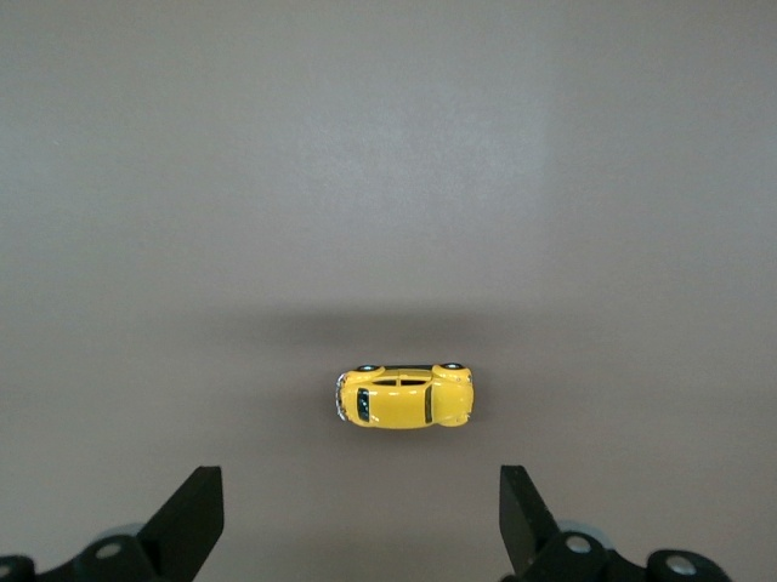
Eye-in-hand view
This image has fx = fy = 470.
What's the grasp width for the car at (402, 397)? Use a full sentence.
Edge to edge, the car at (402, 397) spans 48 mm.
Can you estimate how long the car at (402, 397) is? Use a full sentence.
The estimate for the length of the car at (402, 397) is 110 mm.
